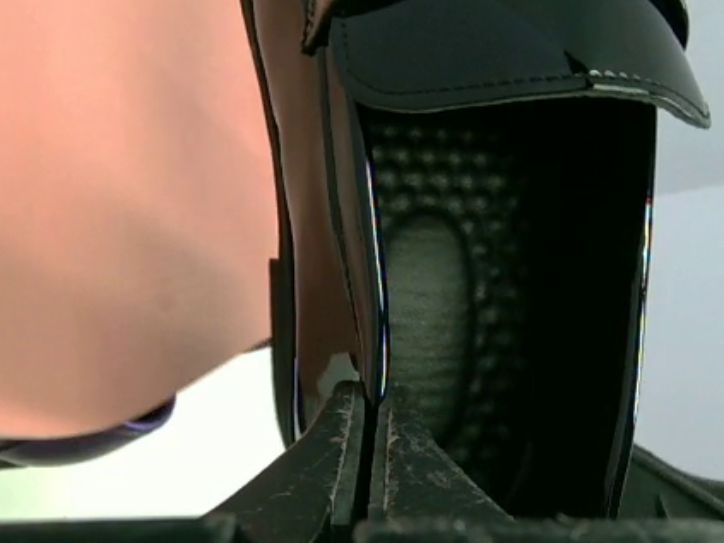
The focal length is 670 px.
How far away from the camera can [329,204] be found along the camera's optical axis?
145mm

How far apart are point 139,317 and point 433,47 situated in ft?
0.423

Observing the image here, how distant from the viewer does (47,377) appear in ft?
0.594

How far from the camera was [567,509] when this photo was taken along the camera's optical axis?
0.552 ft

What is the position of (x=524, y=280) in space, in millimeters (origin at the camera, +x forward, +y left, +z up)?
(185, -45, -2)

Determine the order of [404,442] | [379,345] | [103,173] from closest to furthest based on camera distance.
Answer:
1. [404,442]
2. [379,345]
3. [103,173]

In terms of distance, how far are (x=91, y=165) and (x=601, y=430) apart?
0.162 metres

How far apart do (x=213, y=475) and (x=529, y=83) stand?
67.3 centimetres

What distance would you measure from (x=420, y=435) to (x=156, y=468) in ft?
1.990

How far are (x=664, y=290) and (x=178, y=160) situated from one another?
0.672 metres

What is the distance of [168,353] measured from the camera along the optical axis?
0.218m

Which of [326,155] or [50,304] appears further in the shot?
[50,304]

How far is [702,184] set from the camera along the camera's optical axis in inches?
30.92

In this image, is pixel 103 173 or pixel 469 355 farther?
pixel 103 173

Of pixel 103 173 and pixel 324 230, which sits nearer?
pixel 324 230

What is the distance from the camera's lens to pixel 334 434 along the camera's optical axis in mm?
111

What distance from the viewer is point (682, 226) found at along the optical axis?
785 millimetres

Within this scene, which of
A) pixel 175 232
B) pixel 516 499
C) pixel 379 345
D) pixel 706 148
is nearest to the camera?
pixel 379 345

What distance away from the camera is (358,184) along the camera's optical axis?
0.435ft

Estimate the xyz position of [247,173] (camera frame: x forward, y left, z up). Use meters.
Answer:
(0.264, 0.044, 0.037)

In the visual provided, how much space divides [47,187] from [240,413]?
610 millimetres

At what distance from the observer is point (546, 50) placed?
127mm

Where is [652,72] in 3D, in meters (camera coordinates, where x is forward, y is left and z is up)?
(0.130, -0.057, 0.039)
